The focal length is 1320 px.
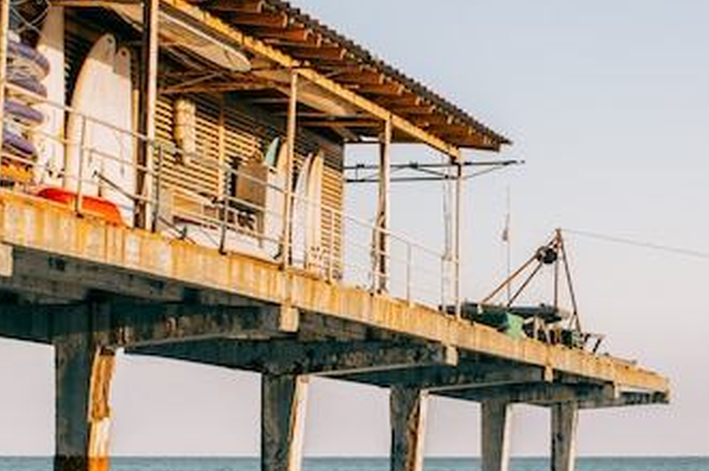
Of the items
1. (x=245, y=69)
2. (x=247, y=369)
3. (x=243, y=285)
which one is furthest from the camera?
(x=247, y=369)

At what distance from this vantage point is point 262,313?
17.2 m

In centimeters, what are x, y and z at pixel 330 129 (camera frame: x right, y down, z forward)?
(-44, -201, 2538)

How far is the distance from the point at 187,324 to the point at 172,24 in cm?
393

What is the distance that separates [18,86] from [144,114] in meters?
1.53

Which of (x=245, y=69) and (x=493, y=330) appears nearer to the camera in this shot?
(x=245, y=69)

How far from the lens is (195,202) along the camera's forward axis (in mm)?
20436

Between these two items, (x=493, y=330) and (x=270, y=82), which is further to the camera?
(x=493, y=330)

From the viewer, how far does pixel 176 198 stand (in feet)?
65.0

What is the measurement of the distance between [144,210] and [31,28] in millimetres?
2776

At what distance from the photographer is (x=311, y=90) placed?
839 inches

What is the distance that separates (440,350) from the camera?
22239mm

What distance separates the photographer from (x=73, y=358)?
1782 centimetres

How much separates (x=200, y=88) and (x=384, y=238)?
4803mm

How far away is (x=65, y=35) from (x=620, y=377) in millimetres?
20599

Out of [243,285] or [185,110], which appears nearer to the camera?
[243,285]

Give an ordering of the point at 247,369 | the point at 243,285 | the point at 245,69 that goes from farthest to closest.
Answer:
the point at 247,369, the point at 245,69, the point at 243,285

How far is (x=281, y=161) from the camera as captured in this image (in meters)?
23.3

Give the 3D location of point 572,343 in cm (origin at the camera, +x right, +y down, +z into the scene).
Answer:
(550, 272, 3291)

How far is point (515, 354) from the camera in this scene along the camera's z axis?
86.6 ft

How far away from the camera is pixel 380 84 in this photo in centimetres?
2189

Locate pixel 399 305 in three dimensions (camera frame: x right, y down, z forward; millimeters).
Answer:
(709, 1097, 20824)

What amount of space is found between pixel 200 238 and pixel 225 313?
2460 millimetres
